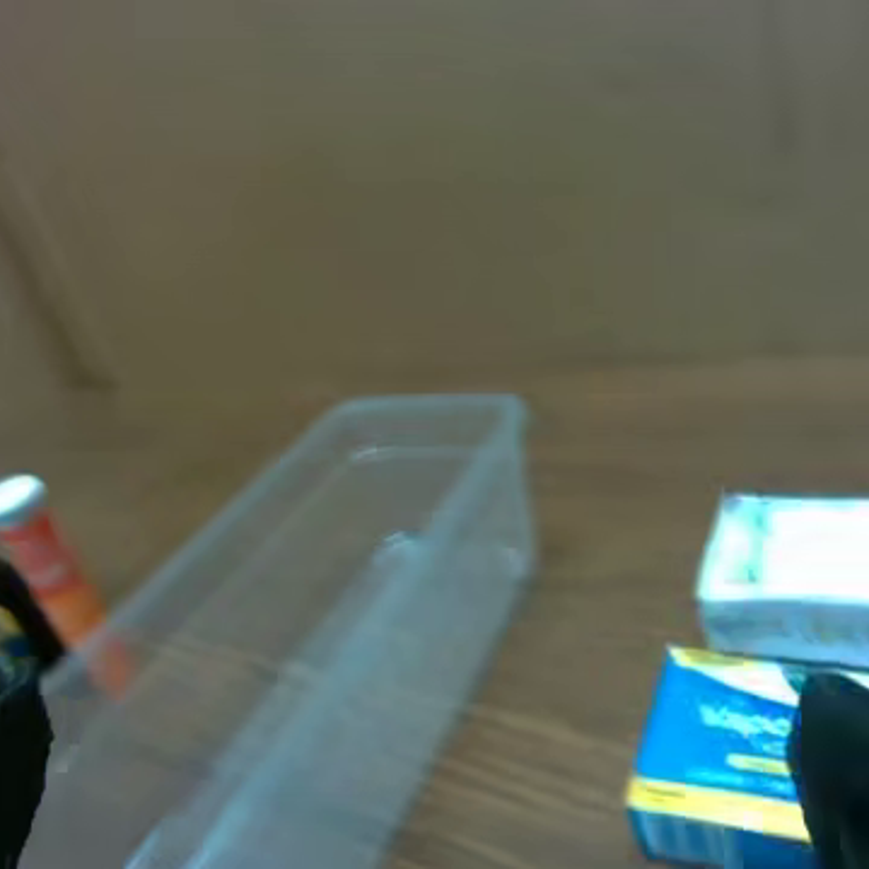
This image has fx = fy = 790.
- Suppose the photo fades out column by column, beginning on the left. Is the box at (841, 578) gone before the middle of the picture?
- No
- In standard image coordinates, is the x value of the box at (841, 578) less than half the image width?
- No
